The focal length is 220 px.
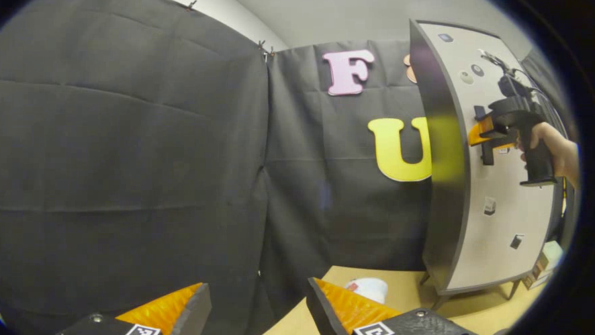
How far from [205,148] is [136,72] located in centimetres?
43.1

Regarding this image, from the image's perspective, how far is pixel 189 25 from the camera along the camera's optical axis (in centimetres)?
70.9

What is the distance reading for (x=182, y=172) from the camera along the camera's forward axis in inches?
26.14

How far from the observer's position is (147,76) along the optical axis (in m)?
0.546

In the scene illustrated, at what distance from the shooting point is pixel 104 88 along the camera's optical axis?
405 millimetres

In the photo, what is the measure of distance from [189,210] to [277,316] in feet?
3.253

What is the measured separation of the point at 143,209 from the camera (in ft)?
1.677

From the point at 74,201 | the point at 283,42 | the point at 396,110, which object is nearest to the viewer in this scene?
the point at 74,201

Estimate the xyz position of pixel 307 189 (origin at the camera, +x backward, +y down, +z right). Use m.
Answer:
(-1.029, 0.120, 0.049)

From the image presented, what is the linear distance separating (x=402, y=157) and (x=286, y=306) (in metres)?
1.104

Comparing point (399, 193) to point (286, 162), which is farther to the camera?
point (286, 162)

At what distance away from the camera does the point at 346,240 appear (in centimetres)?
96.0

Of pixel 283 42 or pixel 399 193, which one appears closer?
pixel 399 193

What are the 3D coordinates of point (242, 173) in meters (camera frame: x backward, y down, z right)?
(-0.937, 0.030, -0.247)

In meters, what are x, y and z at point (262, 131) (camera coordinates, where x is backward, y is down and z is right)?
(-1.093, -0.212, -0.176)

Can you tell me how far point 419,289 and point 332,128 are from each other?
35.90 inches

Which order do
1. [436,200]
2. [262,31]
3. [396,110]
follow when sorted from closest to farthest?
[436,200] → [396,110] → [262,31]

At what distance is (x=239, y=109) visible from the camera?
0.978m

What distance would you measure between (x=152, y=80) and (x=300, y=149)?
0.749 metres

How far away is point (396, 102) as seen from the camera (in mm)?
960

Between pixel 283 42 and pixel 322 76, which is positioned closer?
pixel 322 76

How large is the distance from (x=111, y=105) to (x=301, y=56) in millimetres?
1109

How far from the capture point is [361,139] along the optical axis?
0.992m
